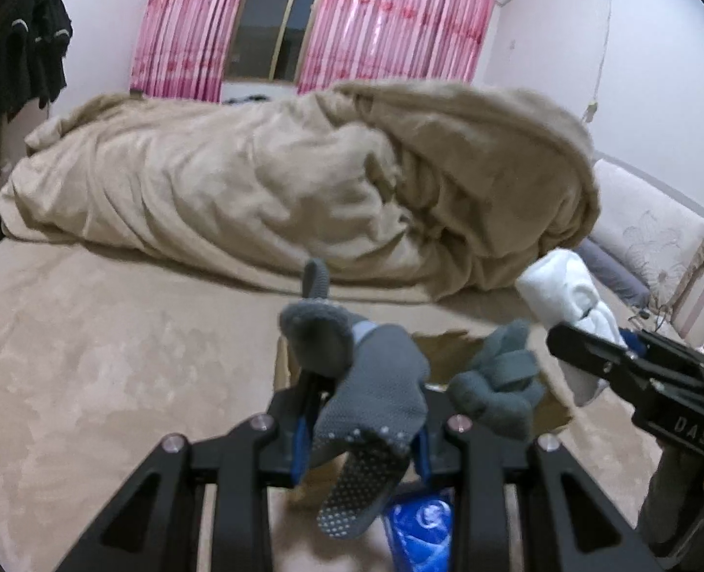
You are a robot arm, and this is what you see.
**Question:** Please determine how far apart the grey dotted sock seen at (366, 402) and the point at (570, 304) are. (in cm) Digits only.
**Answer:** 12.0

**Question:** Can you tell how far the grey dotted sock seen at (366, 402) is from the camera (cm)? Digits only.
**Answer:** 7.5

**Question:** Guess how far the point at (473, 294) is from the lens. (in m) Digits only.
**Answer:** 0.501

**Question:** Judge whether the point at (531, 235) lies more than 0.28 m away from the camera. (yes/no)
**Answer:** yes

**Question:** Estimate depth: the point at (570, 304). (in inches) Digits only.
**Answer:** 4.9

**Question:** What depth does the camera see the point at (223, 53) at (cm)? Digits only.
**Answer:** 178.5

